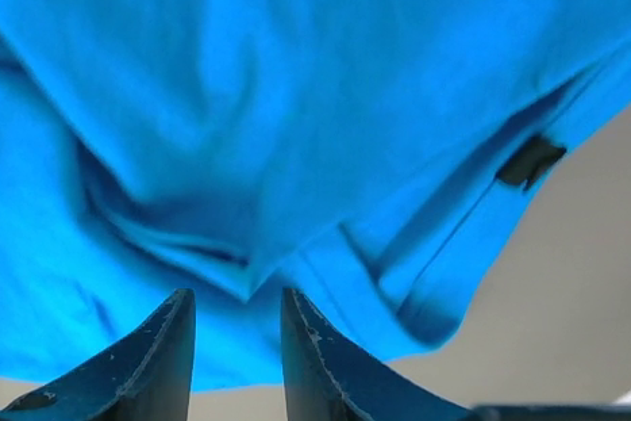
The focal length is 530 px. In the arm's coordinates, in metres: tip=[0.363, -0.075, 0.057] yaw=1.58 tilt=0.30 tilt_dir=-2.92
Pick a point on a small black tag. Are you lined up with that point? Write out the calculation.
Small black tag: pixel (528, 159)
Spot straight below the gripper: (240, 268)
Error right in the picture ≈ 0.081 m
Error up in the picture ≈ 0.033 m
Picture right, in the arm's axes = (cos(yaw), sin(yaw)) = (cos(1.58), sin(1.58)) = (-0.009, 1.000)
Picture up, in the arm's axes = (-sin(yaw), cos(yaw)) = (-1.000, -0.009)
Move = error right × picture right + error up × picture up = 0.081 × (-0.009, 1.000) + 0.033 × (-1.000, -0.009) = (-0.034, 0.081) m
Target = tip + move = (0.363, -0.075) + (-0.034, 0.081) = (0.329, 0.006) m
Length of the move = √((-0.034)² + 0.081²) = 0.088 m
Lined up (within 0.02 m)? 0.088 ≥ 0.02, so no
